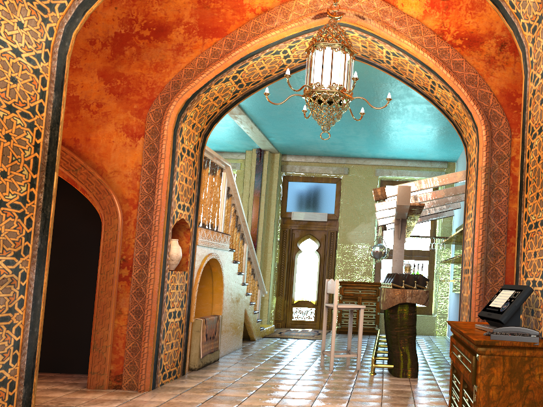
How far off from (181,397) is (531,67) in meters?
4.77

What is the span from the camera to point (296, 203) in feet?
47.9

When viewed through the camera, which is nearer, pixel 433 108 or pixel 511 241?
pixel 511 241

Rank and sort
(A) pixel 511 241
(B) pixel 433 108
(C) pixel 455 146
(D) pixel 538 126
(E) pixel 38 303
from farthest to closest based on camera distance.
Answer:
(C) pixel 455 146 > (B) pixel 433 108 > (A) pixel 511 241 > (E) pixel 38 303 > (D) pixel 538 126

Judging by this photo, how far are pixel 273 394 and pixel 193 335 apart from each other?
77.0 inches

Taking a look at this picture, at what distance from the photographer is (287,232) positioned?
1450 centimetres

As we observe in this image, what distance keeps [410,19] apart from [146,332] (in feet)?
15.2

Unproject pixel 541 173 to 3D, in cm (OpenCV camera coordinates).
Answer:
(174, -21, 339)

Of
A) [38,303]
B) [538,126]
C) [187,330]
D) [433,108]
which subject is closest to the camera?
[538,126]

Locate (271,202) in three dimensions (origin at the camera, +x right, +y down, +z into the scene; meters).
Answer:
(0.02, -0.03, 14.23)

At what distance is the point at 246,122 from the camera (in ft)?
38.3

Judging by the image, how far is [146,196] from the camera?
682 centimetres

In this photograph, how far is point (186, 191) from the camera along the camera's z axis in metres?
7.42

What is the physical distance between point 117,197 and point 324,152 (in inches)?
306

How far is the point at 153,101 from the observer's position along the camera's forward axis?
6.99 meters

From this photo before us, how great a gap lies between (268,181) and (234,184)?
4.79 m

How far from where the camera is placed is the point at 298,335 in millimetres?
12548

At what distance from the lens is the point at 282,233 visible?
47.6ft

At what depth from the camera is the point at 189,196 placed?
7.51 meters

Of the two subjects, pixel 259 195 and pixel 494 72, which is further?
pixel 259 195

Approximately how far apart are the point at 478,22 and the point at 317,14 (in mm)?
1882

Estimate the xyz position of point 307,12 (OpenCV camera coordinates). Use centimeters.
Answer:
(39, -220, 665)

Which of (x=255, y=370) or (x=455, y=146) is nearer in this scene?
(x=255, y=370)
